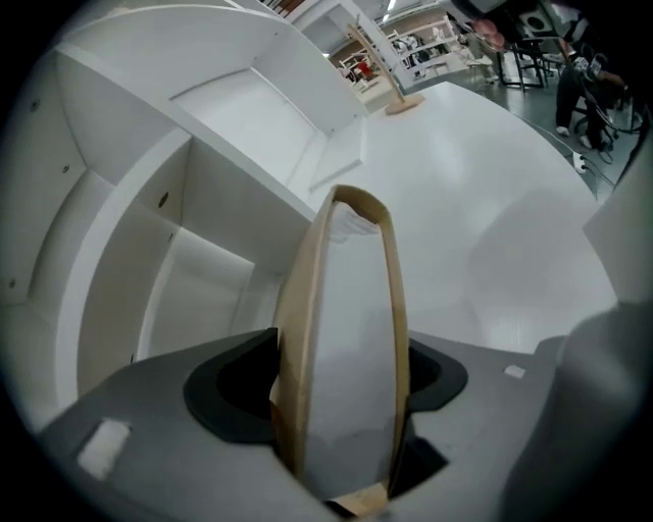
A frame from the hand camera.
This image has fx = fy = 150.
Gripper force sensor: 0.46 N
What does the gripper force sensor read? The gripper force sensor reads 0.46 N.
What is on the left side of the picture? White shelving with open compartments
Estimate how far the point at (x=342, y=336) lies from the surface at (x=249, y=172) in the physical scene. 12.8cm
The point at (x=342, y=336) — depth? 7.1cm
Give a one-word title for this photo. Gripping
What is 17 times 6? 17 times 6 is 102.
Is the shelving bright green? No, it's white.
